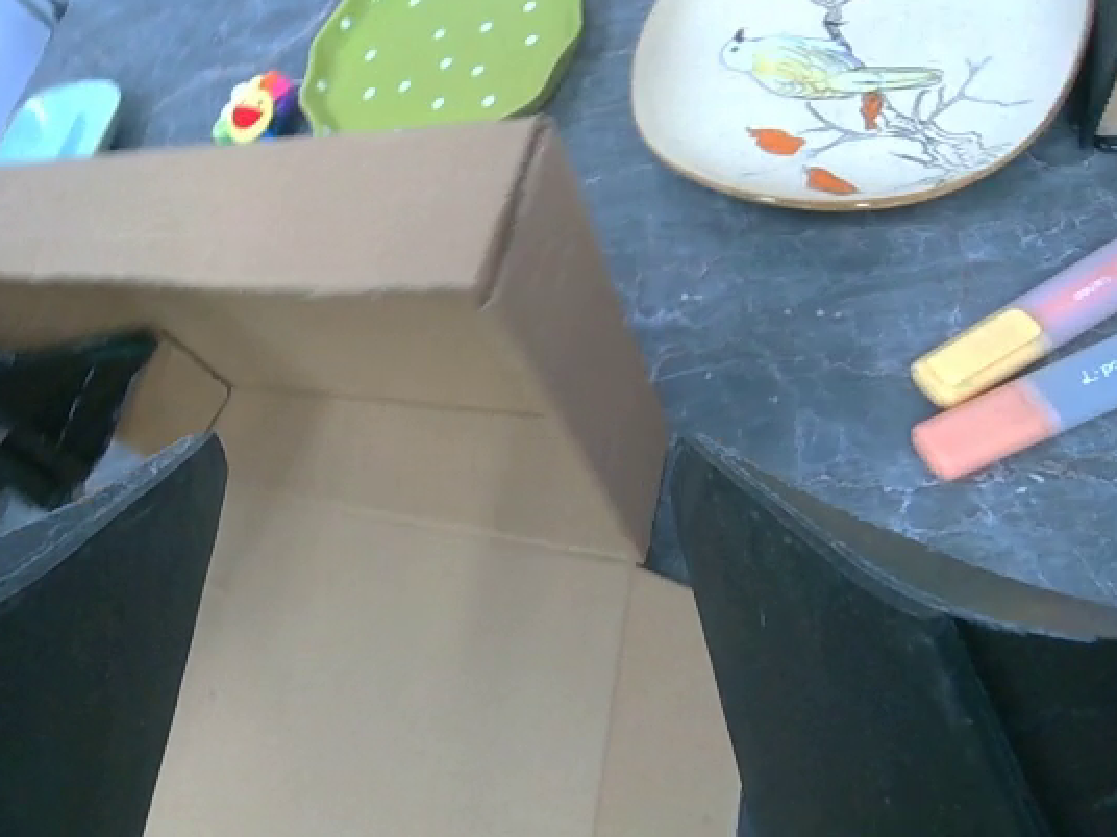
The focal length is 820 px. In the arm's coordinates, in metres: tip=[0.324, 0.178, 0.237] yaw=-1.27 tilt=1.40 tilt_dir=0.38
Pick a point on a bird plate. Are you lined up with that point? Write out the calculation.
Bird plate: at (870, 40)
Where the gripper would land if it went straight down: (684, 636)
Offset right in the image ≈ 0.132 m
Offset up in the image ≈ 0.264 m
Image right, in the arm's axes = (cos(yaw), sin(yaw)) = (cos(-1.27), sin(-1.27)) = (0.296, -0.955)
Image up, in the arm's axes = (-sin(yaw), cos(yaw)) = (0.955, 0.296)
Move = offset right × image right + offset up × image up = 0.132 × (0.296, -0.955) + 0.264 × (0.955, 0.296) = (0.291, -0.048) m
Goal = tip + move = (0.324, 0.178) + (0.291, -0.048) = (0.615, 0.130) m
Length of the move = √(0.291² + (-0.048)²) = 0.295 m
Lined up (within 0.02 m)? 0.295 ≥ 0.02, so no
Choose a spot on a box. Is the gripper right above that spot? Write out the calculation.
Box: at (440, 650)
Where the gripper would land if it went straight down: (684, 636)
Offset right in the image ≈ -0.107 m
Offset up in the image ≈ 0.003 m
Image right, in the arm's axes = (cos(yaw), sin(yaw)) = (cos(-1.27), sin(-1.27)) = (0.296, -0.955)
Image up, in the arm's axes = (-sin(yaw), cos(yaw)) = (0.955, 0.296)
Move = offset right × image right + offset up × image up = -0.107 × (0.296, -0.955) + 0.003 × (0.955, 0.296) = (-0.029, 0.103) m
Goal = tip + move = (0.324, 0.178) + (-0.029, 0.103) = (0.295, 0.281) m
Length of the move = √((-0.029)² + 0.103²) = 0.107 m
Lined up (within 0.02 m)? 0.107 ≥ 0.02, so no
